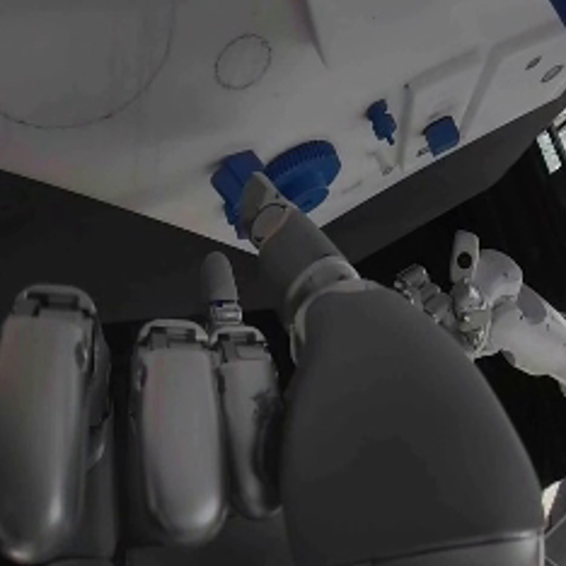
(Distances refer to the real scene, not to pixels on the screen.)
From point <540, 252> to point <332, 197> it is 1.450 m.
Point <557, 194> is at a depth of 1.178 m.
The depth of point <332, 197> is 0.286 m.
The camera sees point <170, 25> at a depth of 0.089 m.
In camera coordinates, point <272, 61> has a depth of 0.123 m.
